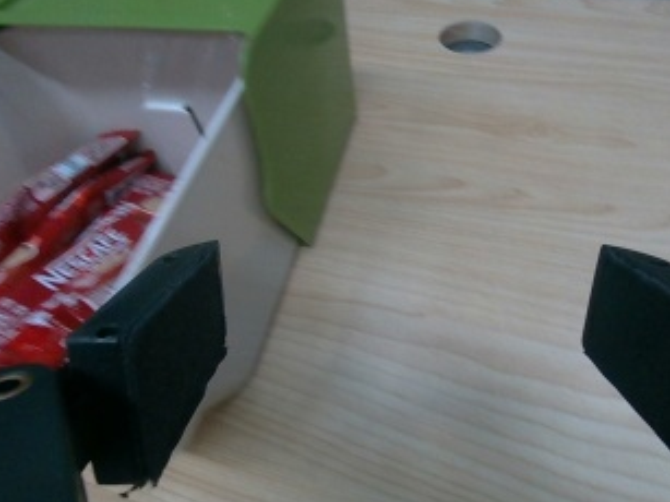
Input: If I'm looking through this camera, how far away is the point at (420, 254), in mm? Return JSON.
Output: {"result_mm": 260}
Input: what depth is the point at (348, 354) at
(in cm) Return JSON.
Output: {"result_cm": 23.0}
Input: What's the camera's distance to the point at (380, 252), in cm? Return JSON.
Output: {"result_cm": 26.4}
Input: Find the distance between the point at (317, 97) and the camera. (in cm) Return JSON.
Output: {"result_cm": 24.7}
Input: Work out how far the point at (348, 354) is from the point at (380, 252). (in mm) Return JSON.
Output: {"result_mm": 63}
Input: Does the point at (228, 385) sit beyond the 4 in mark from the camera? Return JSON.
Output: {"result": true}
